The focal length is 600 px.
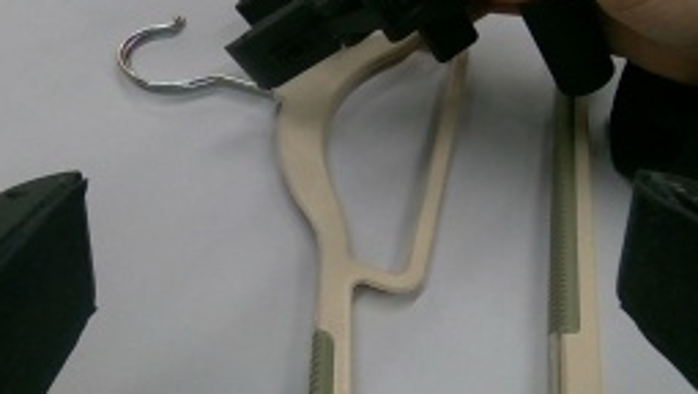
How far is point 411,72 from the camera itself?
0.29 meters

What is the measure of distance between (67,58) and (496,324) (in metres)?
0.21

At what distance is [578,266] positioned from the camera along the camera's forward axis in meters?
0.22

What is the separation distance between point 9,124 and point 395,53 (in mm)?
175

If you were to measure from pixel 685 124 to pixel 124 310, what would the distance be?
21.5cm

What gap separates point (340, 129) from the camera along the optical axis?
25.4cm

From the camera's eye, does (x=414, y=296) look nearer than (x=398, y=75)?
Yes

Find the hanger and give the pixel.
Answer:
[329, 244]

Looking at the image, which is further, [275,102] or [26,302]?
[275,102]

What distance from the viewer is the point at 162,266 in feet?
0.65

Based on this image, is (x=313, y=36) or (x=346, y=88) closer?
(x=313, y=36)

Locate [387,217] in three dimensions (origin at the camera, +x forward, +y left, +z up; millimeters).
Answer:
(228, -14, -8)

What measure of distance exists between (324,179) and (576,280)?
97 mm

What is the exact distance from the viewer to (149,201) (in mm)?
215

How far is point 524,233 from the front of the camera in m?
0.23

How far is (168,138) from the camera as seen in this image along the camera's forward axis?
235 mm

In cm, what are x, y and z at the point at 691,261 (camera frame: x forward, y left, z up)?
(8.5, -4.6, -0.9)

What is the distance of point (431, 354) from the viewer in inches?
7.69
